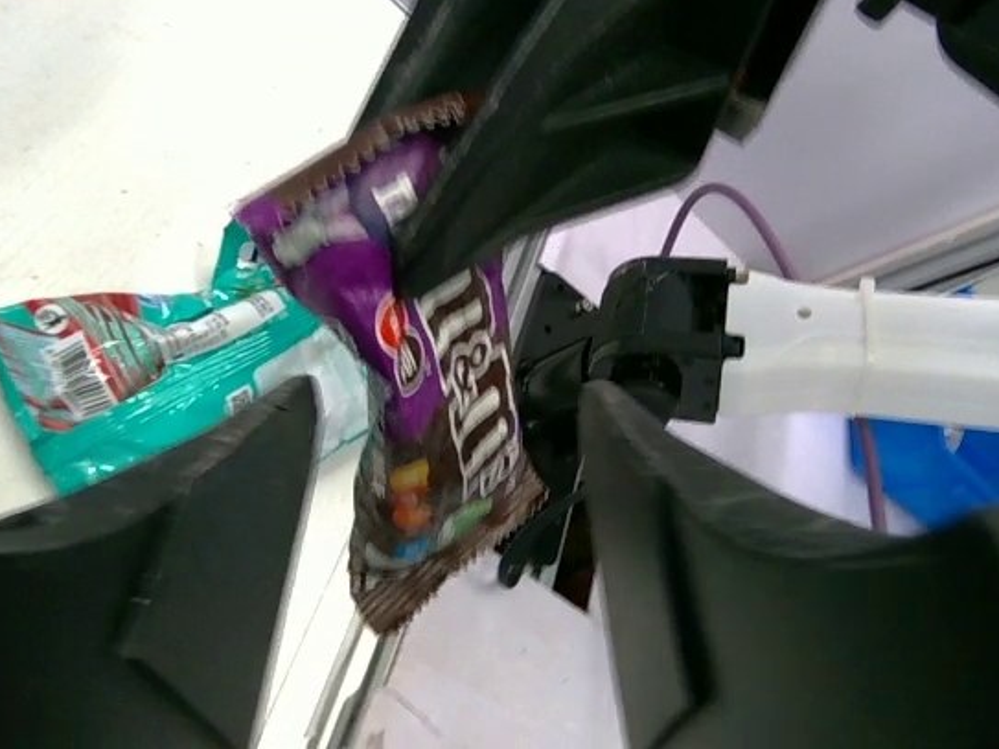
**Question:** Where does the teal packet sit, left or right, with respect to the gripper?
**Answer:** Pretty sure it's left.

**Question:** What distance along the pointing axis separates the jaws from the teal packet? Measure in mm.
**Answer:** 81 mm in the pointing direction.

